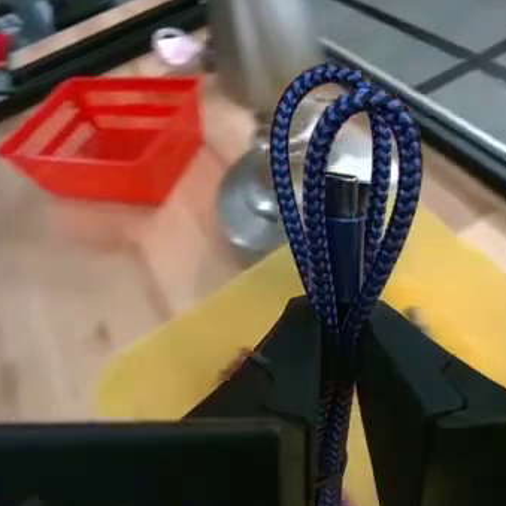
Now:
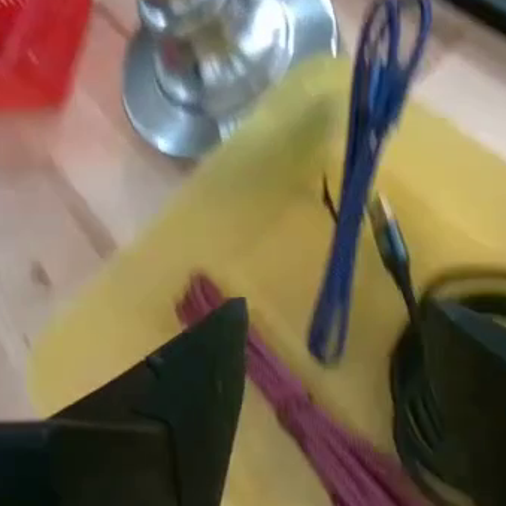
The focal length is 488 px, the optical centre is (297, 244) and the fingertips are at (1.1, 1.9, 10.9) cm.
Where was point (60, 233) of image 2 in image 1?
[130, 302]
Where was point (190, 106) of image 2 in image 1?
[270, 217]
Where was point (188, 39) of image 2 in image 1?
[283, 168]
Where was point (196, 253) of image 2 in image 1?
[241, 330]
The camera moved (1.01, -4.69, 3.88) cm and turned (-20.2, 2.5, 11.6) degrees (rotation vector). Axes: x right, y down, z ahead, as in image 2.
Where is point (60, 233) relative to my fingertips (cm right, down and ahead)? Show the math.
Same point in image 1: (130, 302)
Lens distortion: small
With the camera's turn undone = (130, 302) rotated by (20.2, -2.5, -11.6) degrees = (102, 164)
Disparity in y = 164 - 233 = -69 px
Pixels from centre = 164 - 244 = -80 px
Depth = (focal length * move down - pixels from centre * move ahead) / disparity = (488 * (-4.69) - (-80) * 3.88) / (-69) = (-2288.72 - (-310.4)) / (-69) = -1978.32 / (-69) = 28.7 cm
Right of the camera ~ -14.1 cm
Down from the camera ~ -0.7 cm
From the fingertips = (right, down, depth) - fingertips = (-14.1, -0.7, 28.7) - (1.1, 1.9, 10.9) = (-15.2, -2.6, 17.8) cm
If I closed now, would that point be between the fingertips? no
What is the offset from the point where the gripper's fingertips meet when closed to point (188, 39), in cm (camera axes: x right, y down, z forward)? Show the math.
Same point in image 1: (283, 168)
Lens distortion: small
With the camera's turn undone = (283, 168) rotated by (20.2, -2.5, -11.6) degrees = (222, -19)
Disparity in y = -19 - 39 = -58 px
Pixels from centre = -19 - 244 = -263 px
Depth = (focal length * move down - pixels from centre * move ahead) / disparity = (488 * (-4.69) - (-263) * 3.88) / (-58) = (-2288.72 - (-1020.44)) / (-58) = -1268.28 / (-58) = 21.9 cm
Right of the camera = (x - centre x) * depth / focal length = (188 - 297) * 21.9 / 488 = -4.9 cm
Down from the camera = (y - centre y) * depth / focal length = (39 - 244) * 21.9 / 488 = -9.2 cm
From the fingertips = (right, down, depth) - fingertips = (-4.9, -9.2, 21.9) - (1.1, 1.9, 10.9) = (-6.0, -11.1, 11.0) cm
If I closed now, would that point be between the fingertips? no
